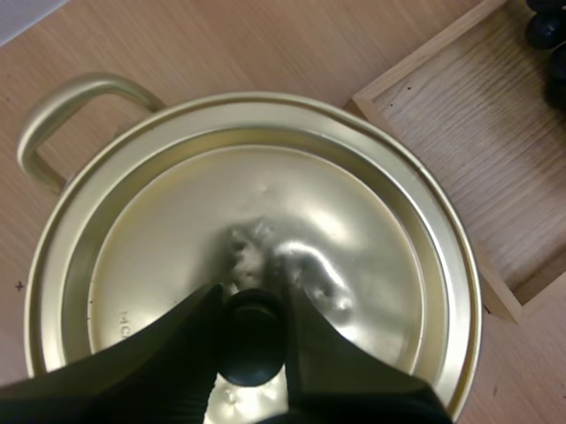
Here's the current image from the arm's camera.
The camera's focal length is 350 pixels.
depth reading for the lid @ (266, 203) (cm): 14
dist the tray @ (460, 115) to the lid @ (266, 203) (cm): 14
the surface at (381, 22) rearward offset from the surface at (225, 193) (cm): 8
